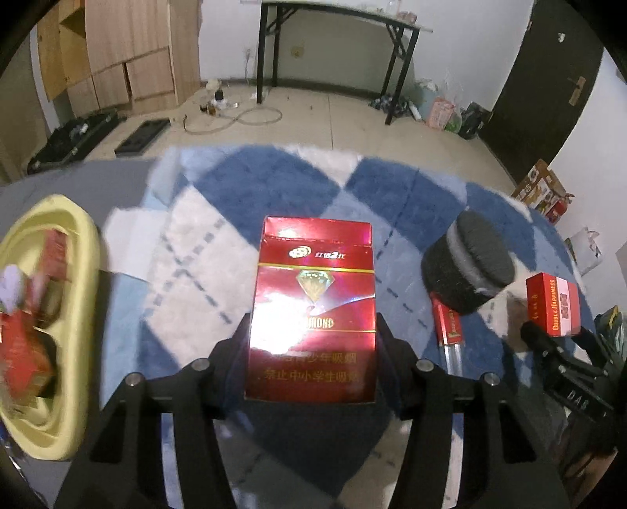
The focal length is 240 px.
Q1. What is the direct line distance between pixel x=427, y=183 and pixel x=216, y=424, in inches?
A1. 11.4

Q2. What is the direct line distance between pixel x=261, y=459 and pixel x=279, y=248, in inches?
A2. 5.3

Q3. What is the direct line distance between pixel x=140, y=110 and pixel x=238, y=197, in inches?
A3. 68.7

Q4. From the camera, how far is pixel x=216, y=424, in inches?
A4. 4.8

